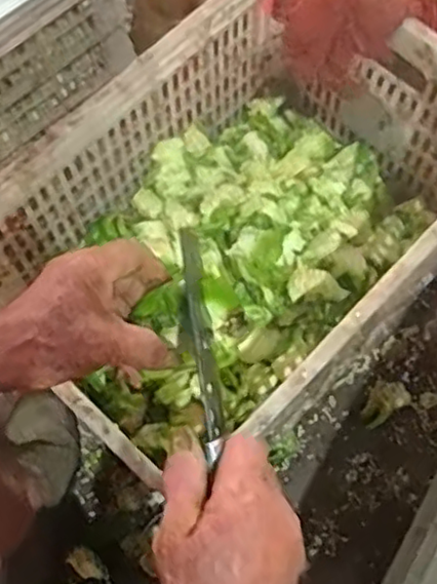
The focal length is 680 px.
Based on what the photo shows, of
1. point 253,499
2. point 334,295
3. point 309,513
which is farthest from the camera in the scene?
point 309,513

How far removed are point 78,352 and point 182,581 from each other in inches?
5.55

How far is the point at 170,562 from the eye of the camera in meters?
0.36

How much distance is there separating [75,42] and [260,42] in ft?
0.74

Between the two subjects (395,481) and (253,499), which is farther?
(395,481)

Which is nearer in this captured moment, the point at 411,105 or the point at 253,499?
the point at 253,499

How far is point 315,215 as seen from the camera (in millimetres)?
812

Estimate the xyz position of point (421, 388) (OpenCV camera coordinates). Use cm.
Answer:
(24.9, 11.9, 83.6)

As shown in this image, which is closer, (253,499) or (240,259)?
(253,499)

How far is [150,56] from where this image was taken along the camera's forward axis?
70.7 cm

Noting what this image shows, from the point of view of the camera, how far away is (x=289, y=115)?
933 millimetres

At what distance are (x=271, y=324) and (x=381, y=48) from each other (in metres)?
0.32

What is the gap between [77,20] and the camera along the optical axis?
0.82m

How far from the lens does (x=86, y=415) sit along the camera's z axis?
0.56 m

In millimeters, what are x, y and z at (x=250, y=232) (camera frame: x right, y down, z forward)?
(36, -66, 769)

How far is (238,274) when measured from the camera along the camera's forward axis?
29.64 inches

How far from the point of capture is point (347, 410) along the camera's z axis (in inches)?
33.15

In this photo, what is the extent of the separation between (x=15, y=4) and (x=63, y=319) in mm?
459

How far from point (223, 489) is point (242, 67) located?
2.025ft

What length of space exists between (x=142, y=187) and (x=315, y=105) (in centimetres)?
26.3

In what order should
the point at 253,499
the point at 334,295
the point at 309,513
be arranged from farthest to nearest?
1. the point at 309,513
2. the point at 334,295
3. the point at 253,499

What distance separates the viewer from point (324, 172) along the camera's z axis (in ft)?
2.68

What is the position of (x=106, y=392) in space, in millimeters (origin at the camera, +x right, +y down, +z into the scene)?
(-122, 109, 730)
